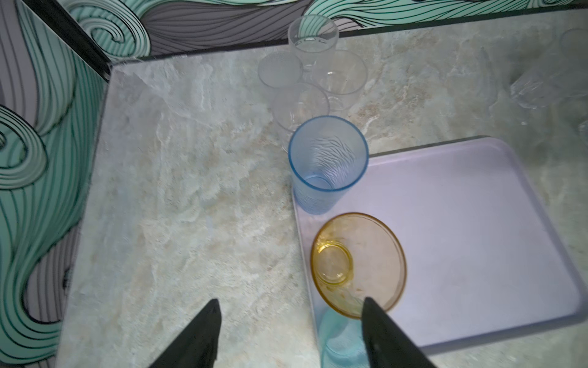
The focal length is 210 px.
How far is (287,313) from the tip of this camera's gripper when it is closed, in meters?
0.233

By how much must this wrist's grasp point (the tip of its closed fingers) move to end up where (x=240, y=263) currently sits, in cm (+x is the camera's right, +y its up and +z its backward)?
(-7.5, -5.6, -22.6)

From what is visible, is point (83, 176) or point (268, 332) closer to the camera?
point (268, 332)

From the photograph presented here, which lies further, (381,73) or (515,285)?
(381,73)

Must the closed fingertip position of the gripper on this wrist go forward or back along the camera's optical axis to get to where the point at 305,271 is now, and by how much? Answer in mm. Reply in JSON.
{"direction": "forward", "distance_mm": 212}

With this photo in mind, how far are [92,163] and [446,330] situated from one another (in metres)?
0.631

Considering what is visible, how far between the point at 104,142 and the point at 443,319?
63.0 cm

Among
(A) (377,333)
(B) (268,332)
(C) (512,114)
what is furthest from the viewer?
(C) (512,114)

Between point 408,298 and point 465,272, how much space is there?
0.307 feet

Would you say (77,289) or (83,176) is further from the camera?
(83,176)

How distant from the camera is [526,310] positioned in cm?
28.5

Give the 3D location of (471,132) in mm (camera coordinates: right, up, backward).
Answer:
(331, 98, -376)

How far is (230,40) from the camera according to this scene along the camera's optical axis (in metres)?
0.479

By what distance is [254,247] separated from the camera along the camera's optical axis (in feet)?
1.070

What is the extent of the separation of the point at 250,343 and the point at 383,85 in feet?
1.577

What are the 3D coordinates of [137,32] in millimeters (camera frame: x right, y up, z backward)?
(-324, 313, -439)

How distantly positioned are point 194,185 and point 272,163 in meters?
0.141

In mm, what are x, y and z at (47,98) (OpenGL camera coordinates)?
(-432, 152, -368)

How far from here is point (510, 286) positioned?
0.295 m

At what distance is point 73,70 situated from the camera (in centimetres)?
41.8

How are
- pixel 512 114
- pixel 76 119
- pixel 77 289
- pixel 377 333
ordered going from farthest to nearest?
pixel 76 119
pixel 512 114
pixel 77 289
pixel 377 333

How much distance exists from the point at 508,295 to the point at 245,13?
2.132ft

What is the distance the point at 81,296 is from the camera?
312 millimetres

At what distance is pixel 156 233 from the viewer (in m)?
0.338

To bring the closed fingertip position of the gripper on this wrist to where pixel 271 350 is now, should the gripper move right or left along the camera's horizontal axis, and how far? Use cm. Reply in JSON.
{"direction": "left", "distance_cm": 2.4}

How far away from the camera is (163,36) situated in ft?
1.489

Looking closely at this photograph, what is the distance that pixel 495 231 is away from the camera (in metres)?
0.319
